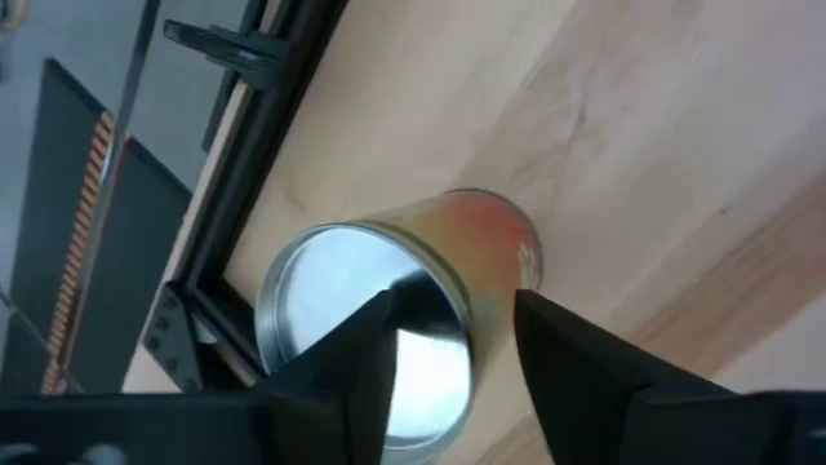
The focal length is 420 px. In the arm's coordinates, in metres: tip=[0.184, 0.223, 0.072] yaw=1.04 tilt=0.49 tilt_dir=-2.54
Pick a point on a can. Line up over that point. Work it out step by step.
Can: at (430, 377)
Going straight down, the gripper lands at: (455, 309)
Offset right in the image: about -0.005 m
Offset up in the image: about -0.018 m
Image right, in the arm's axes = (cos(yaw), sin(yaw)) = (cos(1.04), sin(1.04)) = (0.506, 0.862)
Image up, in the arm's axes = (-sin(yaw), cos(yaw)) = (-0.862, 0.506)
Move = offset right * image right + offset up * image up = -0.005 * (0.506, 0.862) + (-0.018) * (-0.862, 0.506) = (0.013, -0.013) m
Goal = tip + move = (0.184, 0.223) + (0.013, -0.013) = (0.197, 0.210) m
Distance to move = sqrt(0.013^2 + (-0.013)^2) = 0.018 m
Lined up before moving (within 0.02 m)? 0.018 < 0.02, so yes
